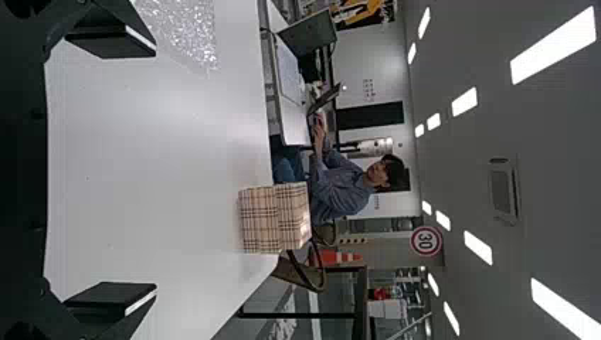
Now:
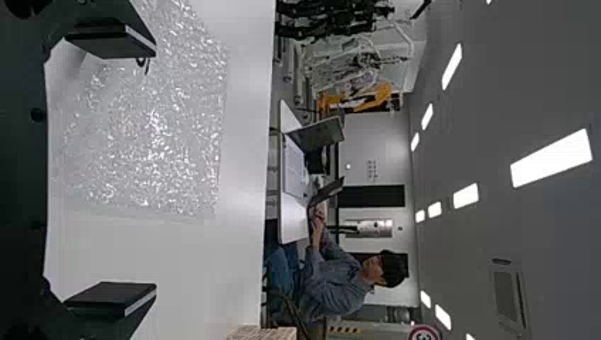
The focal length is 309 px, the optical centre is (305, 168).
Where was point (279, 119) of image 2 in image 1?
[268, 19]
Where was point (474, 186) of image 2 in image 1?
[472, 90]
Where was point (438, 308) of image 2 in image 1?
[438, 213]
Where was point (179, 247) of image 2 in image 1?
[189, 90]
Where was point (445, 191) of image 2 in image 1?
[444, 101]
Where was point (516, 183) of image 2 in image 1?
[516, 79]
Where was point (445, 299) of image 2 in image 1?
[445, 204]
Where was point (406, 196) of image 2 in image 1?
[404, 112]
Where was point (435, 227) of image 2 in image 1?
[435, 138]
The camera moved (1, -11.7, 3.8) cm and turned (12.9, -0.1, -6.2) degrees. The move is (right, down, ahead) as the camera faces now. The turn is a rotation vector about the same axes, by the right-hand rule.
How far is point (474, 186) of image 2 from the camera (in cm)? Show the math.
Match in image 1: (472, 90)
Lens distortion: small
With the camera's turn undone = (472, 90) rotated by (-12.9, 0.1, 6.2) degrees = (472, 179)
Parallax in y = 179 − 186 = -7 px, too small to triangulate
Depth ≈ 469.2 cm
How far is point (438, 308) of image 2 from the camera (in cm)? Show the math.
Match in image 1: (438, 213)
Lens distortion: small
With the camera's turn undone = (438, 213) rotated by (-12.9, 0.1, 6.2) degrees = (438, 303)
Parallax in y = 303 − 308 = -5 px, too small to triangulate
Depth ≈ 716.7 cm
